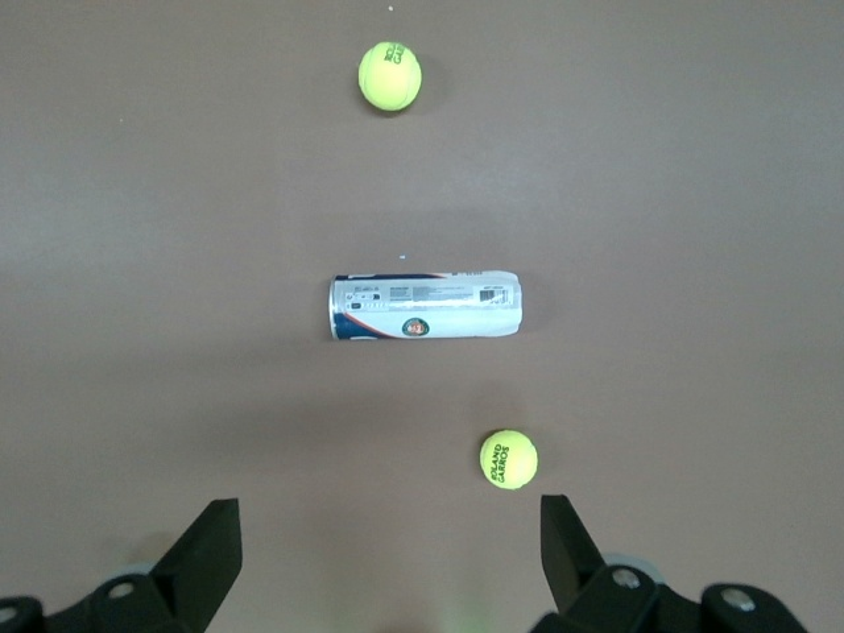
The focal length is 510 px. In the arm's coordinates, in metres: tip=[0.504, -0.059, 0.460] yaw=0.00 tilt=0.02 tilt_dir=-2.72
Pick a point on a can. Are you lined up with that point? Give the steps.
Can: pixel (426, 303)
Where the gripper would land: (417, 328)
Error right in the image ≈ 0.010 m
Error up in the image ≈ 0.027 m
Image right, in the arm's axes = (cos(yaw), sin(yaw)) = (cos(0.00), sin(0.00)) = (1.000, 0.000)
Image up, in the arm's axes = (-sin(yaw), cos(yaw)) = (0.000, 1.000)
Move = error right × image right + error up × image up = 0.010 × (1.000, 0.000) + 0.027 × (0.000, 1.000) = (0.010, 0.027) m
Goal = tip + move = (0.504, -0.059) + (0.010, 0.027) = (0.514, -0.032) m
Length of the move = √(0.010² + 0.027²) = 0.029 m
Lined up (within 0.02 m)? 0.029 ≥ 0.02, so no
